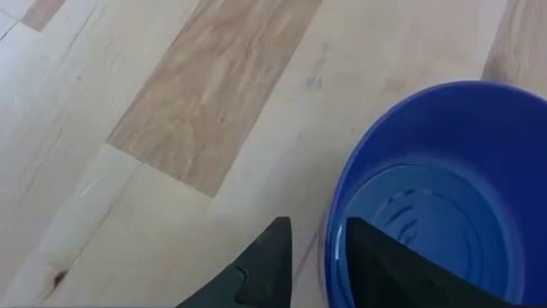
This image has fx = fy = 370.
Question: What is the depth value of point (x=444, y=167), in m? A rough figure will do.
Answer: 0.16 m

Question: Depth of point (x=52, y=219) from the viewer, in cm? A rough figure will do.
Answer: 13 cm

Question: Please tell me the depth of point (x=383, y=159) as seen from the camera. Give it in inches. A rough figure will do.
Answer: 6 in

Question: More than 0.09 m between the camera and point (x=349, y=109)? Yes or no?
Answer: yes

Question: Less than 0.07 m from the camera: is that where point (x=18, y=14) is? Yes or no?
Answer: no

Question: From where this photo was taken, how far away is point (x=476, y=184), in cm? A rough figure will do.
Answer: 16 cm

